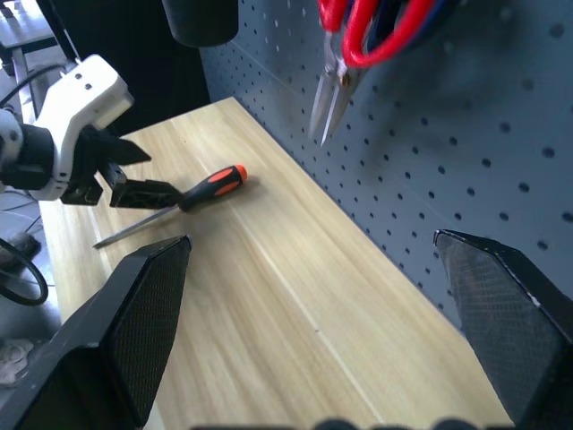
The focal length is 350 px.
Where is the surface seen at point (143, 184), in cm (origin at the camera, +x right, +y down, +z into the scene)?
(-12.8, -2.9, 32.5)

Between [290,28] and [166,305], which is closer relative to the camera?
[166,305]

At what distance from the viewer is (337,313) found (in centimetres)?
30.8

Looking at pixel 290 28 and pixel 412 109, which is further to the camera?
pixel 290 28

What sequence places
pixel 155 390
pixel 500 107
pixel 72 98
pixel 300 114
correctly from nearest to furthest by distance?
pixel 155 390
pixel 500 107
pixel 72 98
pixel 300 114

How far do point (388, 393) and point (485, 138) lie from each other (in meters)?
0.20

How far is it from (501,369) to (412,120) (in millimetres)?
192

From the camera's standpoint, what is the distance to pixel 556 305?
0.06 m

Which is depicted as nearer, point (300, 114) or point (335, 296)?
point (335, 296)

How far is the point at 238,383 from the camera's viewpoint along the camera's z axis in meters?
0.28

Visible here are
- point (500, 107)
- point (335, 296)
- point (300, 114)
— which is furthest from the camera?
point (300, 114)

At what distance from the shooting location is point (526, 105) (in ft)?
0.55

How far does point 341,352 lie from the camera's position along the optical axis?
0.944 feet

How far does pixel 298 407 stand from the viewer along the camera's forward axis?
0.864 feet

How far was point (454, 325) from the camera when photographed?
29.7cm

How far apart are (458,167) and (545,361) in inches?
7.05

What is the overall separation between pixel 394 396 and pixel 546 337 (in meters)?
0.24

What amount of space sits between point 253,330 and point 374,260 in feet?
0.43

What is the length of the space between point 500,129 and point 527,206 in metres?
0.04

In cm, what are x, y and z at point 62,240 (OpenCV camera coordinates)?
(-24.0, 2.8, 38.1)

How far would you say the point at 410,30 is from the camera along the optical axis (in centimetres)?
14.7

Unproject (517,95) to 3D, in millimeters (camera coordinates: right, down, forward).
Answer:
(114, -58, 168)

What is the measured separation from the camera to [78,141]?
0.925ft
